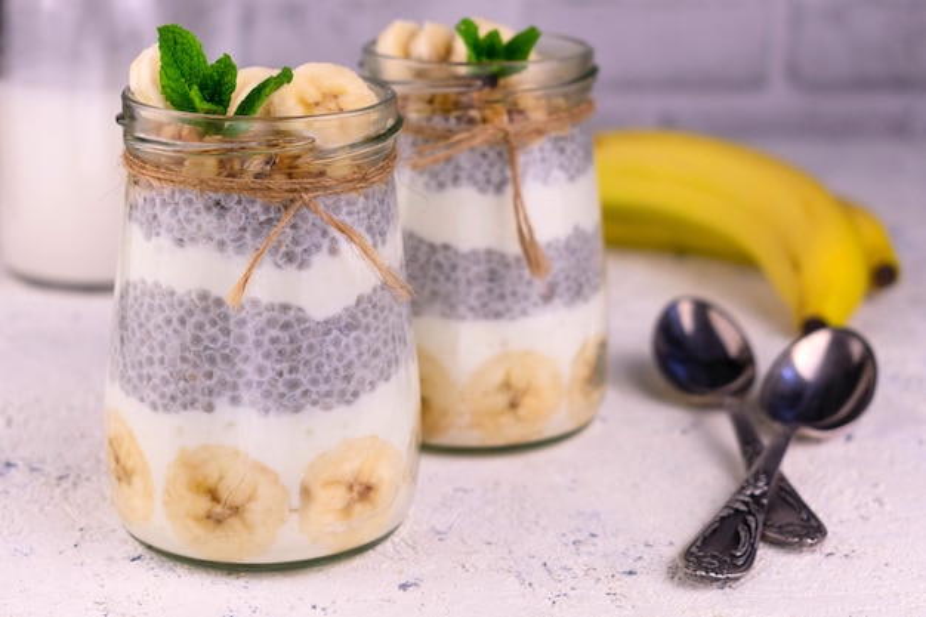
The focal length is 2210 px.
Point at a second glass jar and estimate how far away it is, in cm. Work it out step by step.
Location: (503, 241)
Edges: (491, 64), (515, 443)
Span in pixels = sqrt((515 - 491)**2 + (443 - 64)**2) = 380 px
Real span ~ 10.3 cm
Distance = focal length * real span / span in pixels = 2210 * 10.3 / 380 = 59.9 cm
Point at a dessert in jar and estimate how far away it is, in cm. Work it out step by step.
Location: (261, 318)
Edges: (256, 70), (265, 562)
Span in pixels = sqrt((265 - 256)**2 + (562 - 70)**2) = 492 px
Real span ~ 11.9 cm
Distance = focal length * real span / span in pixels = 2210 * 11.9 / 492 = 53.5 cm
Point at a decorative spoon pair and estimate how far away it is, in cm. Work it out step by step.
Location: (783, 397)
Edges: (735, 323), (741, 574)
Span in pixels = sqrt((741 - 735)**2 + (574 - 323)**2) = 251 px
Real span ~ 7.3 cm
Distance = focal length * real span / span in pixels = 2210 * 7.3 / 251 = 64.3 cm
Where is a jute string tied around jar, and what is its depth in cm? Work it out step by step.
Location: (286, 200)
Edges: (126, 167), (407, 283)
Span in pixels = sqrt((407 - 126)**2 + (283 - 167)**2) = 304 px
Real span ~ 7.2 cm
Distance = focal length * real span / span in pixels = 2210 * 7.2 / 304 = 52.3 cm
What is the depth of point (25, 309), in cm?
73.1
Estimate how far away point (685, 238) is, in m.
0.805
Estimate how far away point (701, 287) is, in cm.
77.2
